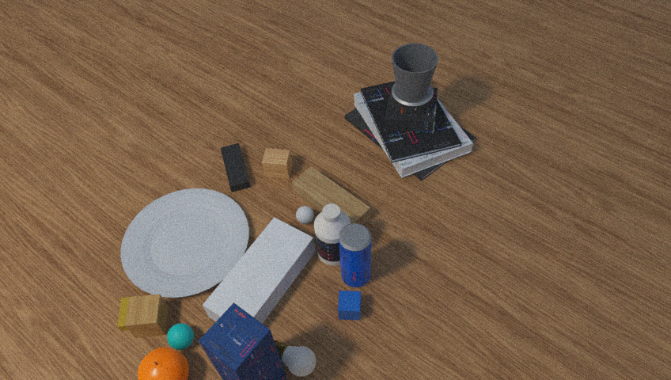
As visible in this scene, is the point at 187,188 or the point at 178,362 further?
the point at 187,188

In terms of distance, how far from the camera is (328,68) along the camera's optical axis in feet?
4.36

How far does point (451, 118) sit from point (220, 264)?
0.56 m

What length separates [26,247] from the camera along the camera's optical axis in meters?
1.05

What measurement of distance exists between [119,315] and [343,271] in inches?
15.50

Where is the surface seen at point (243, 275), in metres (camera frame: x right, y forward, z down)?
(-0.158, 0.939, 0.146)

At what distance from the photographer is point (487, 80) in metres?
1.28

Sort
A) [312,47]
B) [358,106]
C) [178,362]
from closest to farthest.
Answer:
[178,362] → [358,106] → [312,47]

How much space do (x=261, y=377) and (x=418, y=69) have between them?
0.66 metres

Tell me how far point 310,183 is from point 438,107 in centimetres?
32.9

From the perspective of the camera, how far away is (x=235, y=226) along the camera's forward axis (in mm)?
1046

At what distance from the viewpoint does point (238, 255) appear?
3.292 ft

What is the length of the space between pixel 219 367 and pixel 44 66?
1.01 metres

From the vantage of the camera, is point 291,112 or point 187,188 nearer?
point 187,188

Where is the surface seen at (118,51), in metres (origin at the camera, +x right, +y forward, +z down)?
(-0.557, 1.401, -0.354)

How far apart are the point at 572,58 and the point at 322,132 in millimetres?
637

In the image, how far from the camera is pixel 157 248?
1032 millimetres

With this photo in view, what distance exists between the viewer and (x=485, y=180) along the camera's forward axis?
1.10 metres

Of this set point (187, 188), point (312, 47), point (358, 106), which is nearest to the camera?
point (187, 188)

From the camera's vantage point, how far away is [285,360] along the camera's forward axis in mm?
864

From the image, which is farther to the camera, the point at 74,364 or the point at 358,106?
the point at 358,106

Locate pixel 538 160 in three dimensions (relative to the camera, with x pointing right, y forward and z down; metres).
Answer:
(0.419, 1.129, -0.061)

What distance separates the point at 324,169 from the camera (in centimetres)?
113.9
